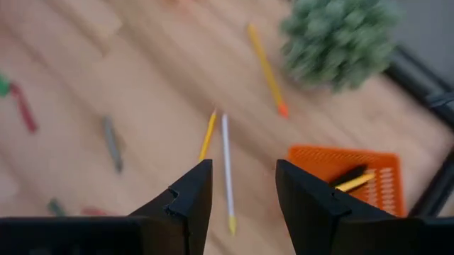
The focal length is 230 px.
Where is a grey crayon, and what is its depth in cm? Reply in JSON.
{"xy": [109, 130], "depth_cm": 34.1}
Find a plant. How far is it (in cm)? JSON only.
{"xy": [338, 47], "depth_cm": 26.7}
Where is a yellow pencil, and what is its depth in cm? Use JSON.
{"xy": [260, 53], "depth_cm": 38.8}
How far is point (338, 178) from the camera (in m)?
0.34
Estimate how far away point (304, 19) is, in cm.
28.9
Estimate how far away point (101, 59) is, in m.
0.37
